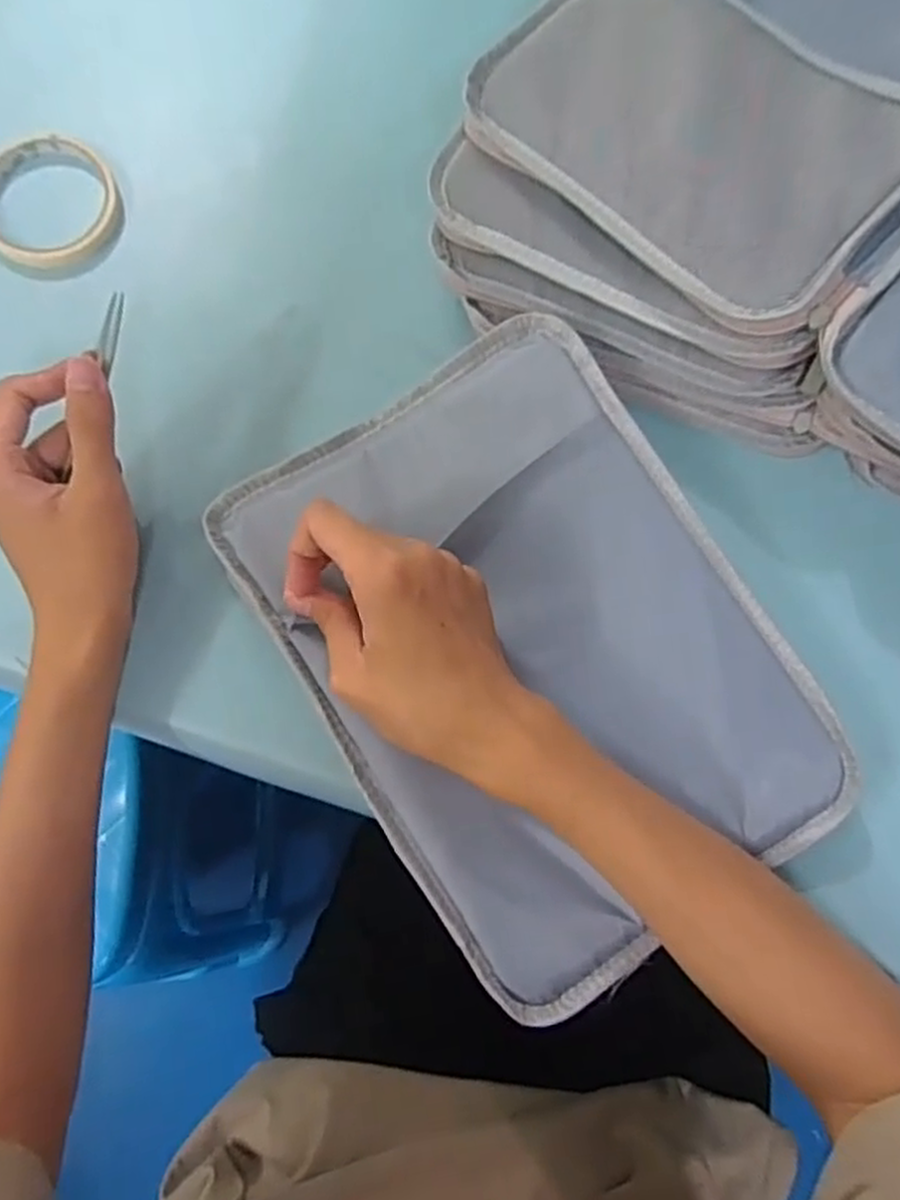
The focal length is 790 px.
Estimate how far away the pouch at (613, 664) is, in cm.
40.7
